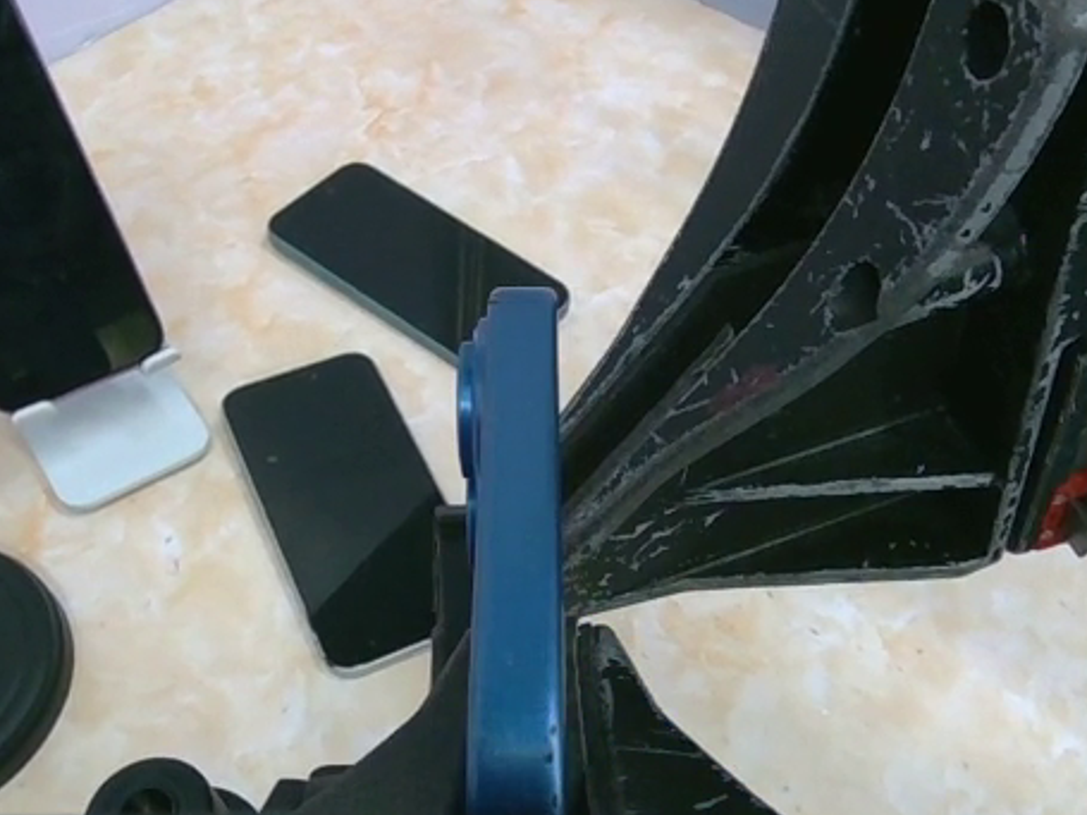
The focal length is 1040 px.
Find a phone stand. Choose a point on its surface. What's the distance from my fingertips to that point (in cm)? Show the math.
Where the fingertips would meet: at (542, 651), depth ≈ 14.9 cm
Phone stand: at (113, 433), depth ≈ 43.9 cm
Ahead = object depth - fingertip depth = 43.9 - 14.9 = 29.0 cm
Right of the fingertips ≈ -18.3 cm
Down from the fingertips ≈ -5.5 cm
Straight-line distance = √(ahead² + right² + down²) = √(29.0² + (-18.3)² + (-5.5)²) = 34.7 cm
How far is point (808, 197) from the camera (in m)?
0.15
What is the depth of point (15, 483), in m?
0.43
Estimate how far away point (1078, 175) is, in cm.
11.0
